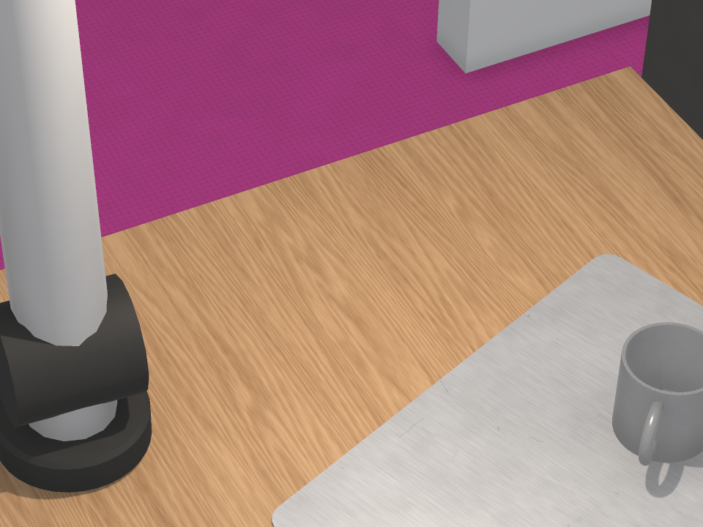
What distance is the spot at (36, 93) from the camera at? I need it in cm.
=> Roughly 162 centimeters from the viewpoint.
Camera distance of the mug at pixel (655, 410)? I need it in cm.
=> It's 180 centimeters away.
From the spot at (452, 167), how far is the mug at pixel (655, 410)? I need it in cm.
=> I get 41 centimeters.
